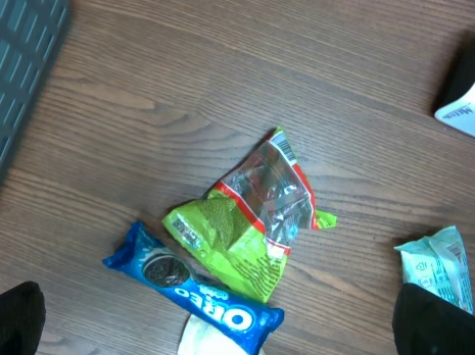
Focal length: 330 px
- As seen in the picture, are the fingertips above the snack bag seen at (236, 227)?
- No.
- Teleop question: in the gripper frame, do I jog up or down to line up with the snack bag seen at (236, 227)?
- Down.
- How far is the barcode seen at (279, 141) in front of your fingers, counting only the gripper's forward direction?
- 27.1 cm.
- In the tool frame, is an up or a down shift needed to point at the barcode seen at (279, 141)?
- Down.
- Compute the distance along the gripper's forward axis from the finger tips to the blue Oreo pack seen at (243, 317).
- 17.6 cm.
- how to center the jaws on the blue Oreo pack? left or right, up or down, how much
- Right: 3.1 cm, down: 20.2 cm.
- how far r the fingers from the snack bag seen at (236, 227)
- 25.2 cm.
